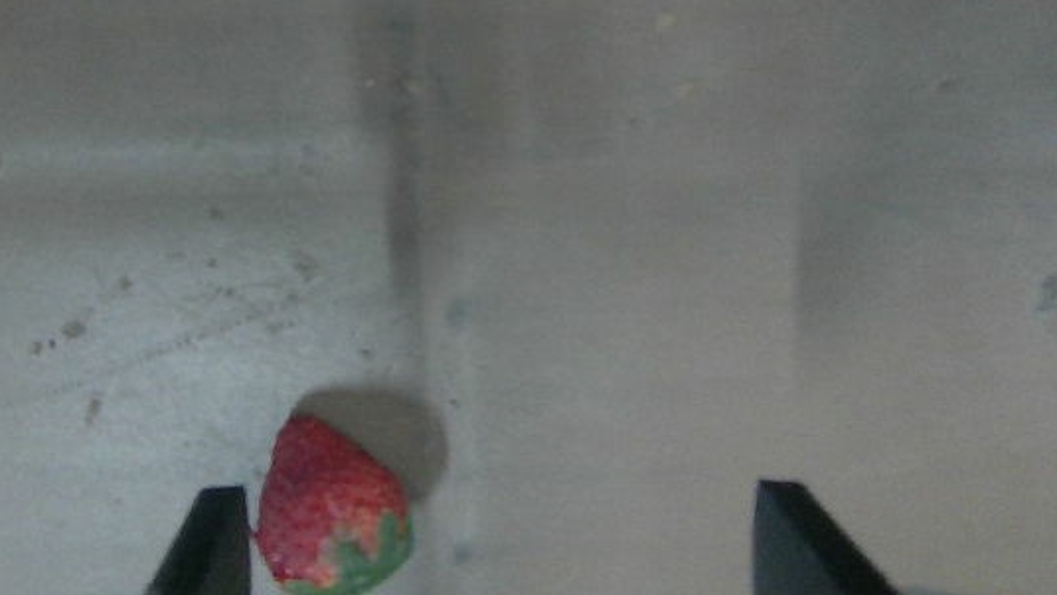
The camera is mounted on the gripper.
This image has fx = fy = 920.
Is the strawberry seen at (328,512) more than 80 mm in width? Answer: no
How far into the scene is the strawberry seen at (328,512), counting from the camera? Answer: 19 cm
